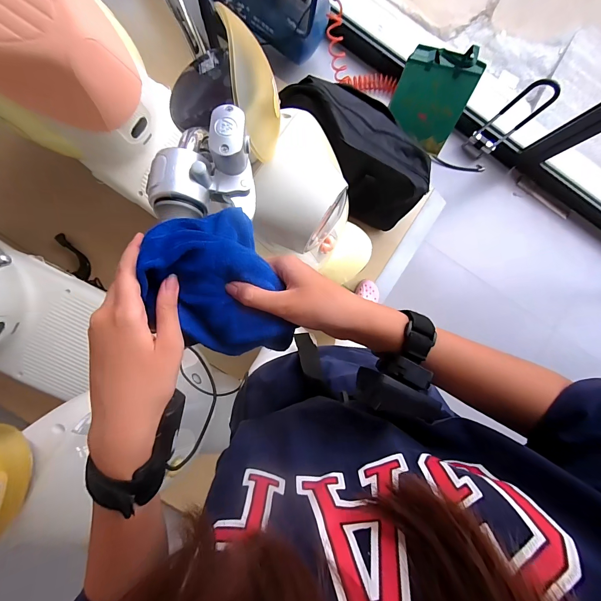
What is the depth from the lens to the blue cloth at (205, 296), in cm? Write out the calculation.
Edge pixels: (138, 281), (282, 282)
Physical span parallel to the image plane ≈ 12.8 cm
Span in pixels = √((282 - 138)² + (282 - 281)²) = 144 px
Focal length ≈ 320 px
Distance from the camera = focal length × physical span / span in pixels = 320 × 12.8 / 144 = 28.4 cm
